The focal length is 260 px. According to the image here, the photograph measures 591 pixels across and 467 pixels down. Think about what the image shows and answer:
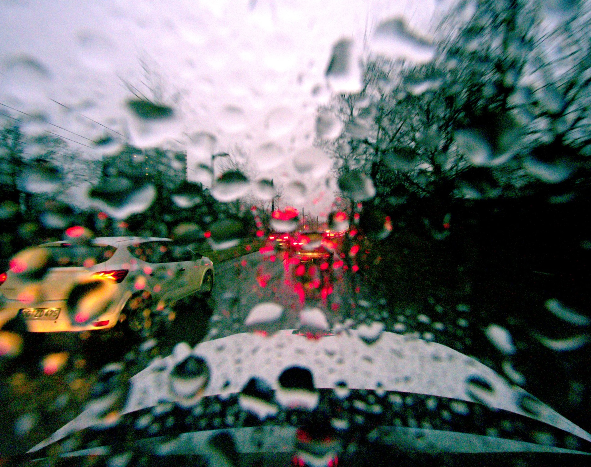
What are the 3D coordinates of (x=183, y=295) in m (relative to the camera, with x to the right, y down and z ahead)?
(-2.23, 1.23, 5.40)

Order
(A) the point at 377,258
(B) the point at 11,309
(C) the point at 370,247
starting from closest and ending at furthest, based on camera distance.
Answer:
(B) the point at 11,309
(A) the point at 377,258
(C) the point at 370,247

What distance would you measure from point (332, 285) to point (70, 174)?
34673mm

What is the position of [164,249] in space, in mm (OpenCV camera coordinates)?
(-2336, 284, 4814)

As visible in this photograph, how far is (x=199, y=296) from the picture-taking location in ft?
19.8

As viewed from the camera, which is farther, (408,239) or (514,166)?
(408,239)

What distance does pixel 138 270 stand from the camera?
13.3ft

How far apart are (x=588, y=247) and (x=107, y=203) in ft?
138

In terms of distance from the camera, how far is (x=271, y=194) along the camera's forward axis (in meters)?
31.2

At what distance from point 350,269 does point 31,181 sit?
117 ft

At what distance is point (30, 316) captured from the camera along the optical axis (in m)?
2.98

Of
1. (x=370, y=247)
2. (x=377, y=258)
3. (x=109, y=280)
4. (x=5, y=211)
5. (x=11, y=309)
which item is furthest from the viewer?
(x=5, y=211)

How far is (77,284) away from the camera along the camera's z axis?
320 centimetres

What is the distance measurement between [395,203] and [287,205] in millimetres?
28316

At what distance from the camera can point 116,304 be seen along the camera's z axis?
3.61 meters

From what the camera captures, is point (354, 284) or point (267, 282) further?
point (354, 284)

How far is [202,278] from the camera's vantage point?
5781mm

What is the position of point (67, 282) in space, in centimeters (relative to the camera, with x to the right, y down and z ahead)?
(-260, 56, 315)

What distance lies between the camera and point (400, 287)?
6.04 m

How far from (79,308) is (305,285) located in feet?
25.9

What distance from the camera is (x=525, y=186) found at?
7.75m

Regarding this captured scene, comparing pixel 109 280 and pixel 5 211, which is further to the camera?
pixel 5 211

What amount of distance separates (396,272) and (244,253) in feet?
42.3
